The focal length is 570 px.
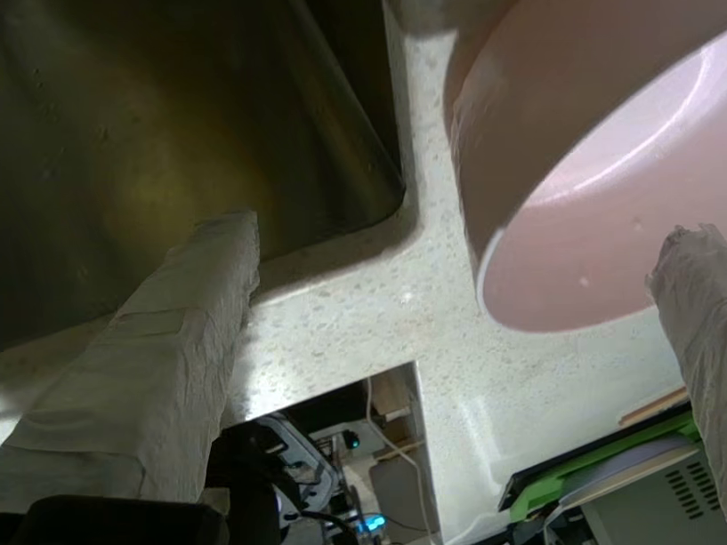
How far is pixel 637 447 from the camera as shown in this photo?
658 mm

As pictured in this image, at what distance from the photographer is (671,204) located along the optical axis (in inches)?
7.42

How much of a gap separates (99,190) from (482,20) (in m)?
0.165

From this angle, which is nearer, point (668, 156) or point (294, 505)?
point (668, 156)

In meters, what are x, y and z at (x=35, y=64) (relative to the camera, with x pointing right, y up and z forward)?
(-0.143, 0.091, 0.260)

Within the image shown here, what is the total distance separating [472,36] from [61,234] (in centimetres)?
17.1

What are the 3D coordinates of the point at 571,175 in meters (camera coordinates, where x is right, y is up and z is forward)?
(0.073, 0.034, 0.196)

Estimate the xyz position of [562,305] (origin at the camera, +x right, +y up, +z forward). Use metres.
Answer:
(0.063, -0.010, 0.178)

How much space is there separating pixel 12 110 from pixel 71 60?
33 millimetres

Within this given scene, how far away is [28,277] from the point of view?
0.725ft

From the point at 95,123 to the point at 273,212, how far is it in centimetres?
9.0

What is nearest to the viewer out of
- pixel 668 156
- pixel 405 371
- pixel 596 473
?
pixel 668 156

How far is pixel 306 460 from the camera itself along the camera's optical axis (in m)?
0.433

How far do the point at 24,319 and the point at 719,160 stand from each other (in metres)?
0.247

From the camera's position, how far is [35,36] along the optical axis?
26.6cm

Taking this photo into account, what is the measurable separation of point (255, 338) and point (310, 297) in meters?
0.029

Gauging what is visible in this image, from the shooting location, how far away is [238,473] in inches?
15.59

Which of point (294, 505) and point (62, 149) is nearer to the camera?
point (62, 149)

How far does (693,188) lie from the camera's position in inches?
7.31

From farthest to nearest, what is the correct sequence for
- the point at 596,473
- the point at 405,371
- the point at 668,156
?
1. the point at 596,473
2. the point at 405,371
3. the point at 668,156

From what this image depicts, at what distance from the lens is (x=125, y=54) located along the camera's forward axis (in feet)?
0.858

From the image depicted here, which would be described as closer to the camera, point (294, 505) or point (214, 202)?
point (214, 202)

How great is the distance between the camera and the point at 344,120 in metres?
0.224
